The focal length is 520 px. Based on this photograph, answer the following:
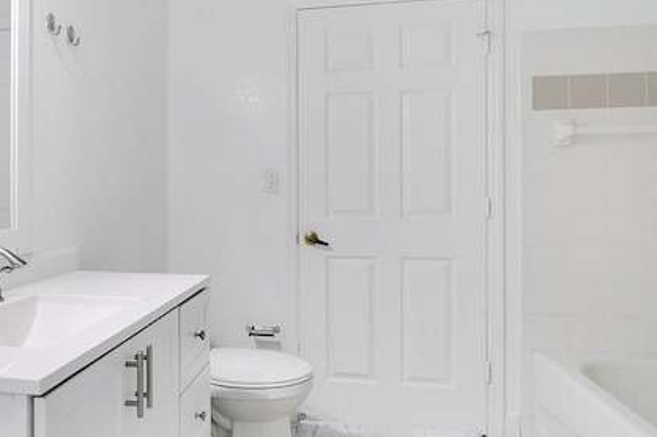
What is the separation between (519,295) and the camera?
8.02 feet

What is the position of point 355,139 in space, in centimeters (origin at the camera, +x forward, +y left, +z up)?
(248, -12, 38)

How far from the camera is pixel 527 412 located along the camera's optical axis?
2.44 metres

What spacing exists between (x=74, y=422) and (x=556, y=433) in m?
1.99

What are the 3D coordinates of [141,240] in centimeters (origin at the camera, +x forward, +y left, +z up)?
(220, 83, -10)

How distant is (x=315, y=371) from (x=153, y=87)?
156 cm

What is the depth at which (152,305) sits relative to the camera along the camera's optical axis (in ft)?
3.70

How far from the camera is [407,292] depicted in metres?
2.48

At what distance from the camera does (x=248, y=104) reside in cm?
251

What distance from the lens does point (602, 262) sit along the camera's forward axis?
241 centimetres

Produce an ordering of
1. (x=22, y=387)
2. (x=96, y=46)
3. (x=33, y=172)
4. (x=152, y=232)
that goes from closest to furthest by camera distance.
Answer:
(x=22, y=387)
(x=33, y=172)
(x=96, y=46)
(x=152, y=232)

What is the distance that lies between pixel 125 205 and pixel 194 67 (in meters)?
0.87

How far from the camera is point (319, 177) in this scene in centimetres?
250

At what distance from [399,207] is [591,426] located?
1097mm

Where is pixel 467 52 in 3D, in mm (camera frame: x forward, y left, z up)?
(2422, -615, 751)

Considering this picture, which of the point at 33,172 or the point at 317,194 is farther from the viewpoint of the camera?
the point at 317,194

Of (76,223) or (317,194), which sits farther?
(317,194)

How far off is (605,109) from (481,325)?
1078mm

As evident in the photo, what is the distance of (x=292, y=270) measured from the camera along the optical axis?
2502 mm

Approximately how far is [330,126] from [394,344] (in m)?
1.07

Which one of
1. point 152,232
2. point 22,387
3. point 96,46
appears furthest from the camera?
point 152,232

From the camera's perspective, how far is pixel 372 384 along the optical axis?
250cm

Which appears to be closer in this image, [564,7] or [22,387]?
[22,387]
